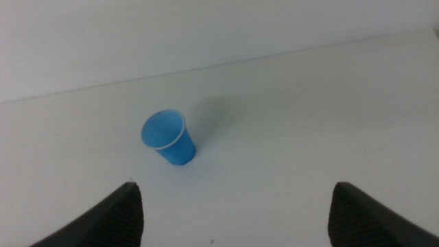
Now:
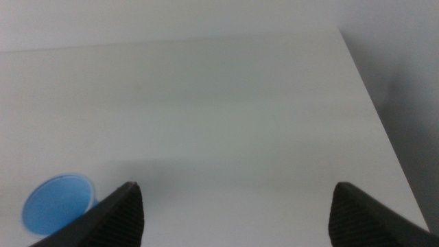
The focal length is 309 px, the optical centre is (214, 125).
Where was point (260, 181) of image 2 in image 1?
hidden
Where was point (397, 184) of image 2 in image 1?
out of view
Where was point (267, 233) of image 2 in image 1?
out of view
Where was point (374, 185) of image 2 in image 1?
out of view
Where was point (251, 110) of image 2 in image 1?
[349, 139]
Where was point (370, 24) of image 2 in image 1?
out of view
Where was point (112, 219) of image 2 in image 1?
on the gripper
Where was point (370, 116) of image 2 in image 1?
out of view
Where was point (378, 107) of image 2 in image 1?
out of view
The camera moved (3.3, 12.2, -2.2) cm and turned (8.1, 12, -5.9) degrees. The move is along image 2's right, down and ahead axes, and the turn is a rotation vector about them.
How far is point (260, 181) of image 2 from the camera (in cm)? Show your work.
Match in image 1: hidden, so can't triangulate
Depth: about 39.3 cm
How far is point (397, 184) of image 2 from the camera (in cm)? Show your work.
Match in image 1: out of view, so can't triangulate
Depth: about 37.5 cm
